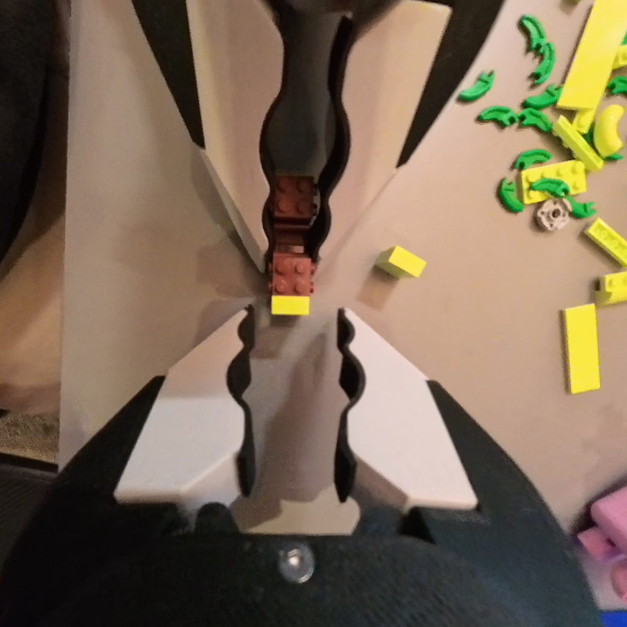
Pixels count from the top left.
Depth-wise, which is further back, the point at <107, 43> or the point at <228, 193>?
the point at <107, 43>
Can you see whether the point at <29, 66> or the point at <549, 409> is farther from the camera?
the point at <549, 409>
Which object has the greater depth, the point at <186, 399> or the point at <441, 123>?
the point at <441, 123>
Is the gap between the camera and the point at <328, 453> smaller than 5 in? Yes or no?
no
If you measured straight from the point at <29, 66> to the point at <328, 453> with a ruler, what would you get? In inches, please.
8.7 in
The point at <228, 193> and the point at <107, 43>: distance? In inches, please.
4.2 in
